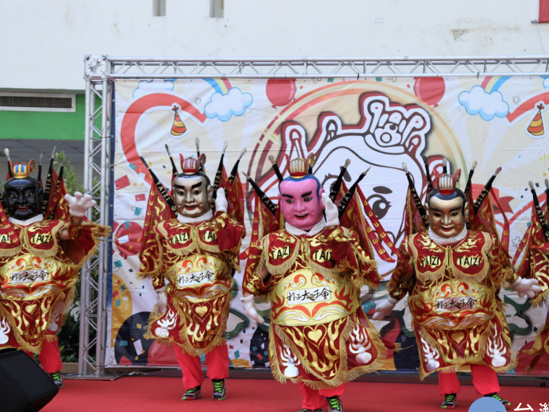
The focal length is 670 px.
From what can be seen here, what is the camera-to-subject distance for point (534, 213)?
4.54 m

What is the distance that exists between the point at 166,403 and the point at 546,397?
260cm

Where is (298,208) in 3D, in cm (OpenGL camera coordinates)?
(14, -2, -377)

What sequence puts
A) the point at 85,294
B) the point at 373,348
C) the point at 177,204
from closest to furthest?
the point at 373,348 → the point at 177,204 → the point at 85,294

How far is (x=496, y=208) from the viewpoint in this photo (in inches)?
204

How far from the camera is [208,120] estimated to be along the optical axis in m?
5.50

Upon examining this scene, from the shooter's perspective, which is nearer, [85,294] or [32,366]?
[32,366]

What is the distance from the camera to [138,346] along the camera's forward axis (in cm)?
543

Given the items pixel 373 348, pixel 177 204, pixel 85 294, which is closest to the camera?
pixel 373 348

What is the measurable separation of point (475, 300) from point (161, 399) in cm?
215

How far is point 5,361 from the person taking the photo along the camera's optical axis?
3602mm

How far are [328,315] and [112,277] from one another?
2.46 metres

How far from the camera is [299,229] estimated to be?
12.6 ft

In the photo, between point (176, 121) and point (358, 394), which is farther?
point (176, 121)

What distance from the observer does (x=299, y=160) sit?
387 centimetres

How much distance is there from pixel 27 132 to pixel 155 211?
477cm

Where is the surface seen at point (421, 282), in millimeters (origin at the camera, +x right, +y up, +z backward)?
(908, -470, -4088)

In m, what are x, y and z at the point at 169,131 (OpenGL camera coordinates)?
(-0.86, 0.61, -5.53)

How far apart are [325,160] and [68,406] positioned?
2.65m

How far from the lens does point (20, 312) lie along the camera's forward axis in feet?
15.3

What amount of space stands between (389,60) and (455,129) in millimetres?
752

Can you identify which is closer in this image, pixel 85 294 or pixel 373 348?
pixel 373 348

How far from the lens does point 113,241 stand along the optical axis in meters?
5.49
